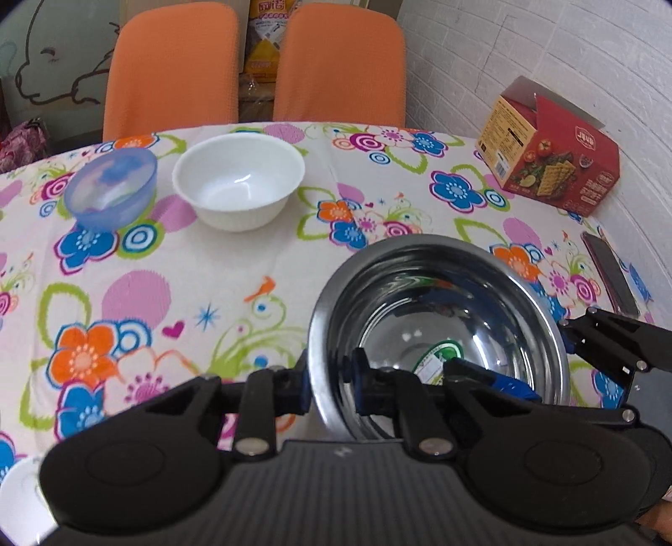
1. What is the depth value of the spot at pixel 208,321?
20.7 cm
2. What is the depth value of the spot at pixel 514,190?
40.1 cm
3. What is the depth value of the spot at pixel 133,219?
22.3 cm
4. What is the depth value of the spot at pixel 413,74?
92.3 cm
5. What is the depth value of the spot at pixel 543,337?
15.5 cm
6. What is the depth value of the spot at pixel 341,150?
36.5 cm
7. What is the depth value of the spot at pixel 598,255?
36.6 cm
